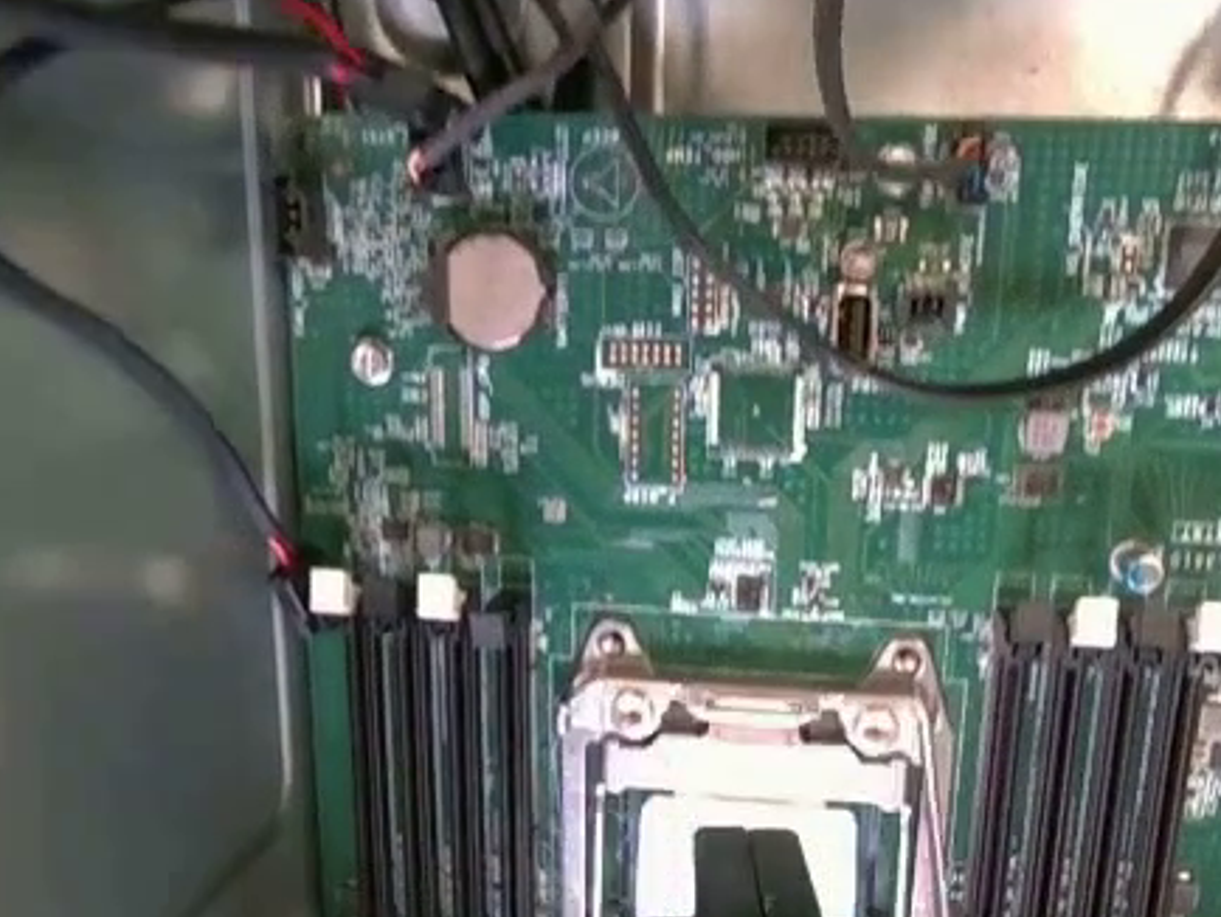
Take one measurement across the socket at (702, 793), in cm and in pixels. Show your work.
Physical span ≈ 7.7 cm
Edge pixels: (560, 789), (948, 801)
Span in the image = √((948 - 560)² + (801 - 789)²) = 388 px
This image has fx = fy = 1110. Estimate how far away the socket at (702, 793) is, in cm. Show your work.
Depth = focal length × physical span / span in the image = 1110 × 7.7 / 388 = 22.0 cm
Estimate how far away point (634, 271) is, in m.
0.202
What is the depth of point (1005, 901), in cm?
21.9
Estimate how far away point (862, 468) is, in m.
0.205
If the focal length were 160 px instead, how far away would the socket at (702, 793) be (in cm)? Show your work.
Depth = focal length × physical span / span in the image = 160 × 7.7 / 388 = 3.2 cm
